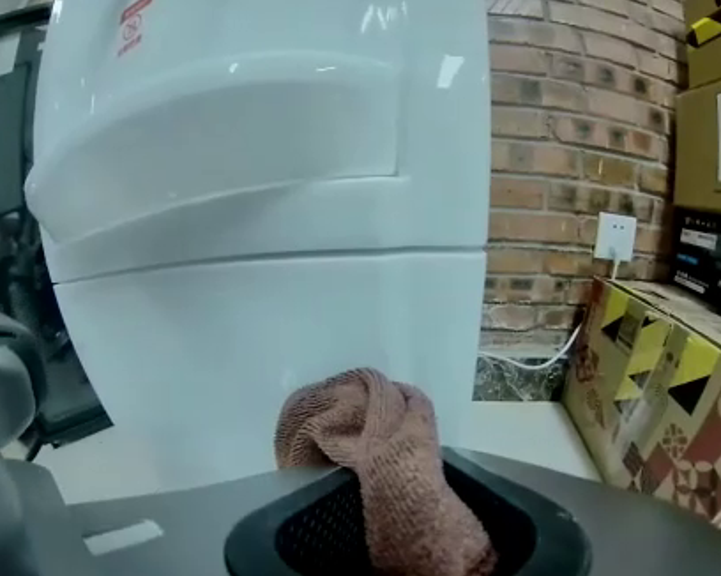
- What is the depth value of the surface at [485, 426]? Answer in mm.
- About 452 mm.
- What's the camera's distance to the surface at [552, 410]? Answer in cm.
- About 44.6 cm.
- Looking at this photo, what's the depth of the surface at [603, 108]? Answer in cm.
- About 31.5 cm.
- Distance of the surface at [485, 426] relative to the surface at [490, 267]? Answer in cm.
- About 32.0 cm.
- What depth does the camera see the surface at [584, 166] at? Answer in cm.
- About 35.9 cm.
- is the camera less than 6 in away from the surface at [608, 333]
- Nope.
